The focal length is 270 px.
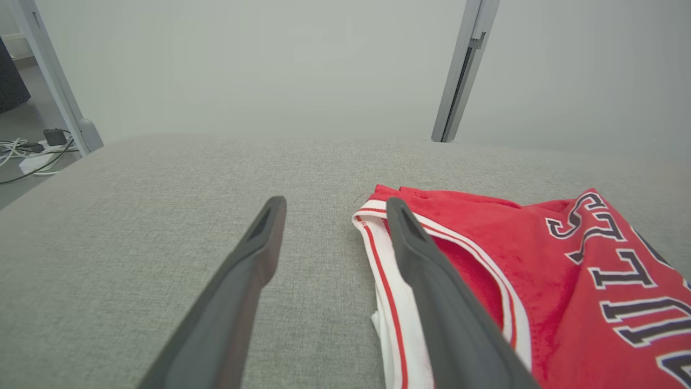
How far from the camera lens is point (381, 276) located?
0.18m

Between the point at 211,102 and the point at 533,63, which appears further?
the point at 211,102

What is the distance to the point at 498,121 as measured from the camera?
69.0 centimetres

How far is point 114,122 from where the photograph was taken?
29.48 inches

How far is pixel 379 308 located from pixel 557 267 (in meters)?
0.12

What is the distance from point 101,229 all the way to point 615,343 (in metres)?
0.37

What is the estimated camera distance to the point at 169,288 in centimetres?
17.8

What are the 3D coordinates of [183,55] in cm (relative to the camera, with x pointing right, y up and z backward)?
(-39.1, 31.4, -62.5)

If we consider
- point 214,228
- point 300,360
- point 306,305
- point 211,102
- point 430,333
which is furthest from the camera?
point 211,102

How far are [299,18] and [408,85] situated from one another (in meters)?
0.29

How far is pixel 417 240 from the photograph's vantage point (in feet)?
0.27

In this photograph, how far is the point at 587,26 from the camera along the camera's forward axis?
0.55m

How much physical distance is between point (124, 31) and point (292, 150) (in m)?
0.59

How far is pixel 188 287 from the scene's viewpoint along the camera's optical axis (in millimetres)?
179

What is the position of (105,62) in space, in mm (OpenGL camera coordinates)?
(-613, 313, -643)

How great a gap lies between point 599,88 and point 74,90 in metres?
1.38

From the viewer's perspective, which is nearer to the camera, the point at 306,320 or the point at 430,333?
the point at 430,333

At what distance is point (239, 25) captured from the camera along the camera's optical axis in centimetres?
58.4

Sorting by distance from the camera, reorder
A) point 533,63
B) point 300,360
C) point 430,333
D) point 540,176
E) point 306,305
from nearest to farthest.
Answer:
1. point 430,333
2. point 300,360
3. point 306,305
4. point 540,176
5. point 533,63

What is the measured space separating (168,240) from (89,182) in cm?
16.9

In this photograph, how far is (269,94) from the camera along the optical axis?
0.67m

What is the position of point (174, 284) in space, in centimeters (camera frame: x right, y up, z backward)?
(-11.9, -6.9, -18.0)
